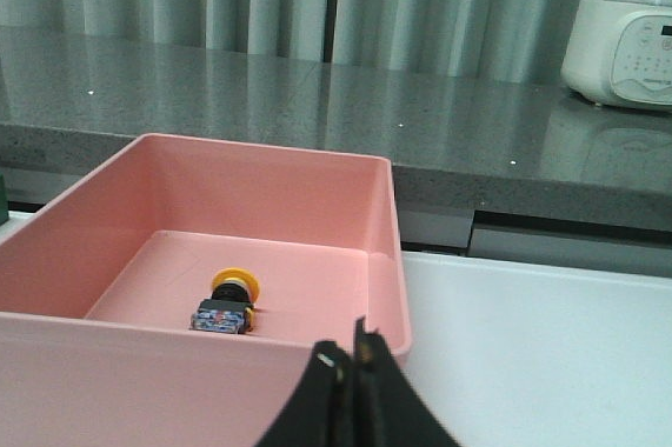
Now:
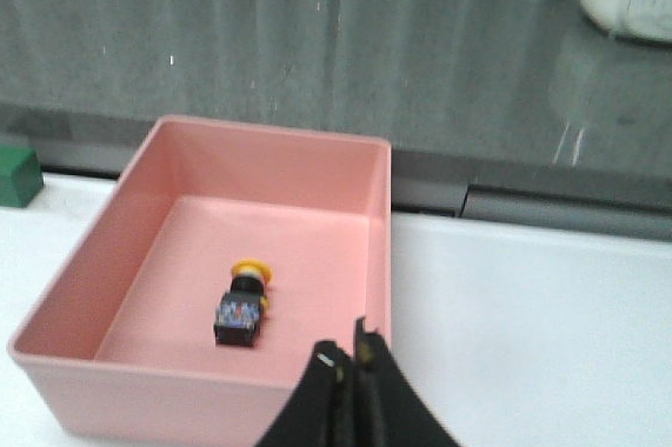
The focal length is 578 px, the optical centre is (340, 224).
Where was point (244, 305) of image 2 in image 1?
[226, 312]
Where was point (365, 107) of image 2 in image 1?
[360, 139]
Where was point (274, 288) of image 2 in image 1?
[262, 310]
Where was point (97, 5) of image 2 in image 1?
[87, 66]
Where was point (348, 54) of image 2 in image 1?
[341, 106]
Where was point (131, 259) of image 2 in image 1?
[96, 272]
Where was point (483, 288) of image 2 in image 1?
[502, 314]
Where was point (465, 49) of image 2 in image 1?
[457, 108]
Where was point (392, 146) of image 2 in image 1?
[392, 163]
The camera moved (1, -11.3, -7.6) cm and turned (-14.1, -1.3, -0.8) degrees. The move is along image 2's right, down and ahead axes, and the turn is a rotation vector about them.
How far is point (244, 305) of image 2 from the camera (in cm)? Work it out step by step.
In image 1: (226, 312)
Lens distortion: small
Without the rotation = (226, 312) rotated by (14.1, 1.3, 0.8) degrees = (240, 167)
Disparity in y = 167 - 305 = -138 px
Pixels from centre = 167 - 224 = -57 px
Depth = (focal length × move down - pixels from centre × move ahead) / disparity = (578 × (-11.3) - (-57) × (-7.6)) / (-138) = (-6531.4 - 433.2) / (-138) = -6964.6 / (-138) = 50.5 cm
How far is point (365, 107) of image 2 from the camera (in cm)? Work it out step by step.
In image 1: (360, 139)
Lens distortion: small
Without the rotation = (360, 139) rotated by (14.1, 1.3, 0.8) degrees = (377, -15)
Disparity in y = -15 - 107 = -122 px
Pixels from centre = -15 - 224 = -239 px
Depth = (focal length × move down - pixels from centre × move ahead) / disparity = (578 × (-11.3) - (-239) × (-7.6)) / (-122) = (-6531.4 - 1816.4) / (-122) = -8347.8 / (-122) = 68.4 cm
